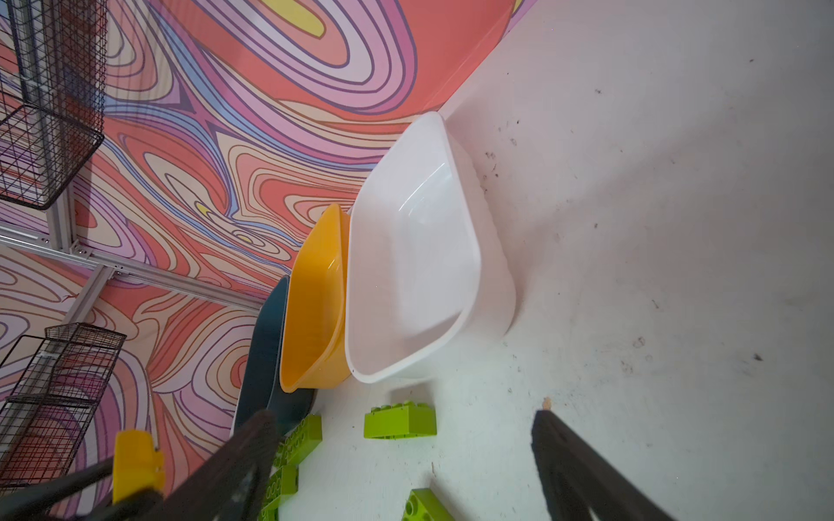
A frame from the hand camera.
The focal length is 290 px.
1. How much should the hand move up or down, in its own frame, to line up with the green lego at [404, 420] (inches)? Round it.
5 in down
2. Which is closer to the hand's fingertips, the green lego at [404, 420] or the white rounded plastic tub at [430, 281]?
the green lego
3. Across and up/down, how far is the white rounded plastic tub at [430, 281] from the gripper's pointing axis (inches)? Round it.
1 in to the right, 3 in down
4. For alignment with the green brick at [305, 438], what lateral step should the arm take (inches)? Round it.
5 in to the left
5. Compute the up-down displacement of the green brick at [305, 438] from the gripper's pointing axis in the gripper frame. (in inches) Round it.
11 in down
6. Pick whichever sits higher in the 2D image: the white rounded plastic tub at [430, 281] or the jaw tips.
the white rounded plastic tub at [430, 281]
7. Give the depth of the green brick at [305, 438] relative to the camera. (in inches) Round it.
approx. 15 in
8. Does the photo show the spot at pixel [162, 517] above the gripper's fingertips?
no
